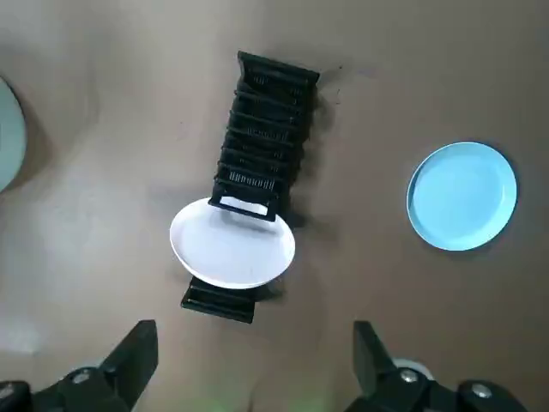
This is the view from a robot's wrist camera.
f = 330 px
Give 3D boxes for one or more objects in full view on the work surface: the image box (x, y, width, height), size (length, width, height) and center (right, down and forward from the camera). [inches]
- black plastic dish rack: [209, 52, 110, 169], [9.2, 5.0, 2.4], [-0.6, -3.9, 20.8] in

